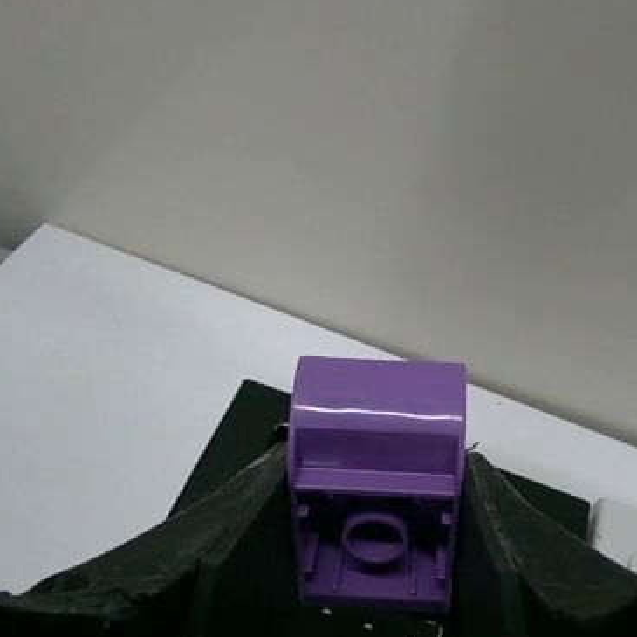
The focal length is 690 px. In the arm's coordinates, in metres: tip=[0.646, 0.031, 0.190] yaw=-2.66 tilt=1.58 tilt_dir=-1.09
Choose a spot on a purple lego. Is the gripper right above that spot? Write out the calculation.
Purple lego: at (377, 426)
Spot straight below the gripper: (375, 466)
Offset right in the picture ≈ -0.004 m
Offset up in the picture ≈ -0.009 m (measured in the arm's xy plane; from this camera angle, the point appears above the landing spot)
Picture right, in the arm's axes = (cos(yaw), sin(yaw)) = (cos(-2.66), sin(-2.66)) = (-0.886, -0.463)
Picture up, in the arm's axes = (-sin(yaw), cos(yaw)) = (0.463, -0.886)
Move = offset right * picture right + offset up * picture up = -0.004 * (-0.886, -0.463) + (-0.009) * (0.463, -0.886) = (-0.001, 0.010) m
New position = tip + move = (0.646, 0.031) + (-0.001, 0.010) = (0.645, 0.041) m
Length of the move = sqrt((-0.001)^2 + 0.010^2) = 0.010 m
Lined up (within 0.02 m)? 0.010 < 0.02, so yes
